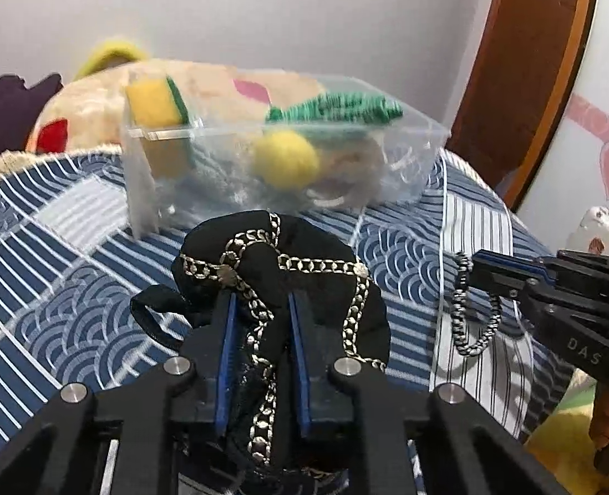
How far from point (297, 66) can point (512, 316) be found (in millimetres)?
1635

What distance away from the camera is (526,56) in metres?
1.516

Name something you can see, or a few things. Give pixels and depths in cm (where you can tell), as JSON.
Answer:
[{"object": "clear plastic box", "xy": [419, 146]}, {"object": "yellow ball", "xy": [284, 159], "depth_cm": 21.7}, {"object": "sponge", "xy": [152, 106], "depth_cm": 16.8}]

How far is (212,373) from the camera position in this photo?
0.256 feet

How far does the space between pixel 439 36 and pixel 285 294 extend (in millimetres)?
2274

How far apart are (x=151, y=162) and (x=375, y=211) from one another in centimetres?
18.2

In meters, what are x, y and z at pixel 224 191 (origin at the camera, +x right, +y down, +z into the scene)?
(-0.052, -0.036, 0.214)

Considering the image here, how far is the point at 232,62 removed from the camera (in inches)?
54.45

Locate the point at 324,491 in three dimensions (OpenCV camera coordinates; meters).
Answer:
(0.012, 0.106, 0.120)

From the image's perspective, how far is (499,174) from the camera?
190.6 cm

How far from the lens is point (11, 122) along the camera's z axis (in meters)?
0.435

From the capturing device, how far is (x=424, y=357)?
182mm

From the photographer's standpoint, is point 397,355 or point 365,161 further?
point 365,161

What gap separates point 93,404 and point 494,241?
313 millimetres

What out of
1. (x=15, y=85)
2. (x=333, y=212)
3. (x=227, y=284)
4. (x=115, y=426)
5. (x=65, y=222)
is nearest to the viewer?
(x=115, y=426)

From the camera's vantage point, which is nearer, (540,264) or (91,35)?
(540,264)

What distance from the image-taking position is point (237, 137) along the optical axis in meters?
0.190

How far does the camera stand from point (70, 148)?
17.86 inches
